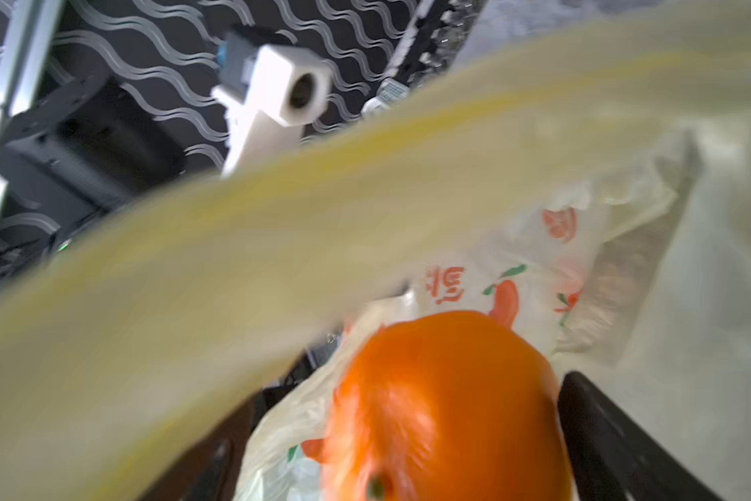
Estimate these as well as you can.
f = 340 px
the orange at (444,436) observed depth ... 81 mm
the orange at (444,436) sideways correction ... 8 mm to the right
